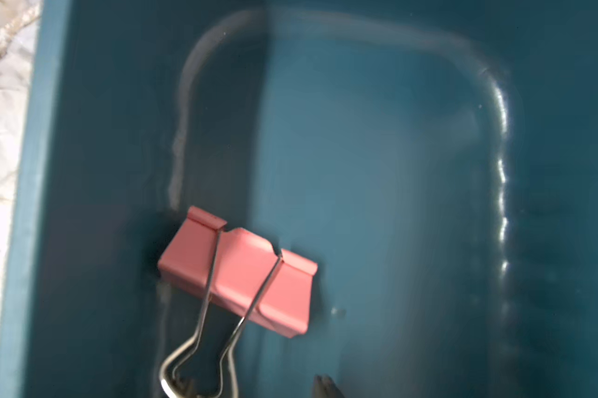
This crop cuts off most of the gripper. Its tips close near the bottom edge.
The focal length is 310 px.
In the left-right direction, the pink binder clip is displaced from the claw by 9 mm left.
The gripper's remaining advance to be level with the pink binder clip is 21 mm.
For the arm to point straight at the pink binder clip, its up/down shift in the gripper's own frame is 28 mm up.
